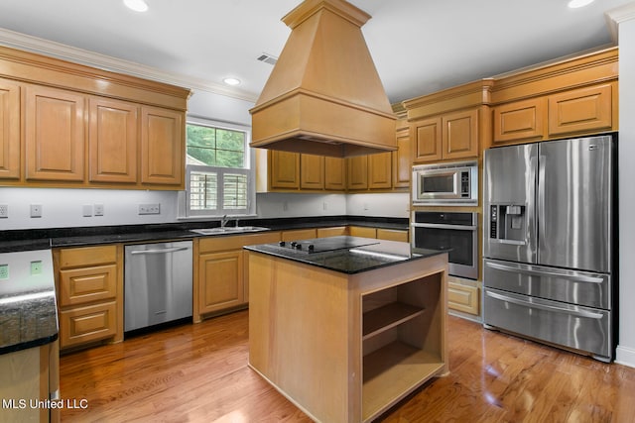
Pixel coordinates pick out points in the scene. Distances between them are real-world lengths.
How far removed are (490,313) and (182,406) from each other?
2.81m

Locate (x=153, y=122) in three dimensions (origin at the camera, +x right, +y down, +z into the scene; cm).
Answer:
(-167, -91, 321)

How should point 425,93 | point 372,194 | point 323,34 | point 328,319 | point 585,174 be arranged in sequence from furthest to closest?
point 372,194, point 425,93, point 585,174, point 323,34, point 328,319

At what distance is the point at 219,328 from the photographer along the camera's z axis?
3174 mm

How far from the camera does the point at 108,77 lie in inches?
115

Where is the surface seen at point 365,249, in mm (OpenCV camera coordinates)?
(346, 271, 2279)

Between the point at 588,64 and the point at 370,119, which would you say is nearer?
the point at 370,119

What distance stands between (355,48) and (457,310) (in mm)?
2862

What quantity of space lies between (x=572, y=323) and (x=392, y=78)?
305 centimetres

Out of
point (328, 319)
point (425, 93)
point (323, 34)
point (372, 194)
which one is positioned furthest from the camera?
point (372, 194)

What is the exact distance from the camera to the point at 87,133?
2.86 metres

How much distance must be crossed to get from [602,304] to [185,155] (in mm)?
4040

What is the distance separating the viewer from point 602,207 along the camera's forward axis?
2.46 meters

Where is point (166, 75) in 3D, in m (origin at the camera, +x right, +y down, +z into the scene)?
(-1.72, -1.55, 3.60)

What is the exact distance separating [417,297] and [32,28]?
384 cm

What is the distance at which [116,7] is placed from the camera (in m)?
2.39

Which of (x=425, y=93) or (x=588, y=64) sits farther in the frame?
(x=425, y=93)

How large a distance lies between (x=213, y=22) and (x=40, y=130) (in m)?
1.71

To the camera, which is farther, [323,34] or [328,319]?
[323,34]

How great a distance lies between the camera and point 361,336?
169cm

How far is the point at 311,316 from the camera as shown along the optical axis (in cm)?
184

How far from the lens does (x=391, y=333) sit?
2529 mm

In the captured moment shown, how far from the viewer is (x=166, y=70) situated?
3.55 metres
